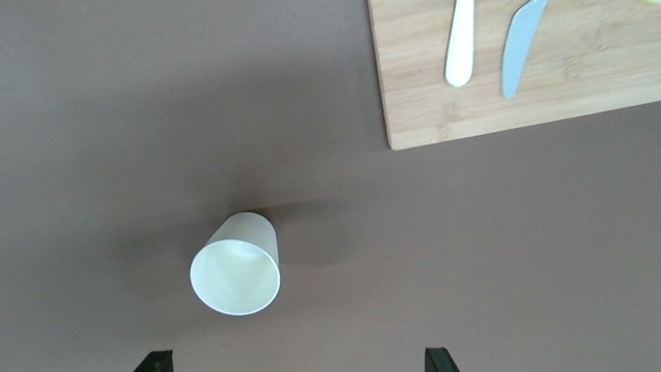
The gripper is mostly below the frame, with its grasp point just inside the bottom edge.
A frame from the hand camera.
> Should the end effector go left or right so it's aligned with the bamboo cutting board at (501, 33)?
My answer: right.
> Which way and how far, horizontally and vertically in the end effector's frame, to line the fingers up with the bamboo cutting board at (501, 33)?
It's 0.161 meters right and 0.177 meters up.
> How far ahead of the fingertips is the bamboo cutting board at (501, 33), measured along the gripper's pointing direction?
It's 0.215 meters.
